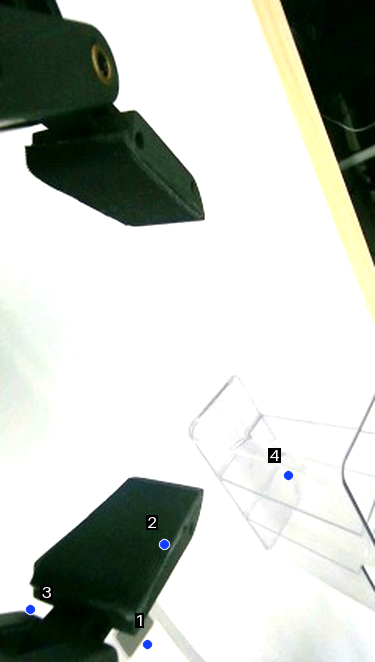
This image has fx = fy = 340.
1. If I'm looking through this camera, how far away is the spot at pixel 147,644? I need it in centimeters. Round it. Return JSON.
{"estimate_cm": 17}
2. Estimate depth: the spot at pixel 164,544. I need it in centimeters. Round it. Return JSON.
{"estimate_cm": 8}
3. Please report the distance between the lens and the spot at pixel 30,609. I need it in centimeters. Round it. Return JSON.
{"estimate_cm": 15}
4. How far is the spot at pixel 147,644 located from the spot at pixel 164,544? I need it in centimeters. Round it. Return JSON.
{"estimate_cm": 14}
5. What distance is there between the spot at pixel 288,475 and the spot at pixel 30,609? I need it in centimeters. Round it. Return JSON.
{"estimate_cm": 13}
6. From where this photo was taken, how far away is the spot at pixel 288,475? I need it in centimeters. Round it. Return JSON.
{"estimate_cm": 16}
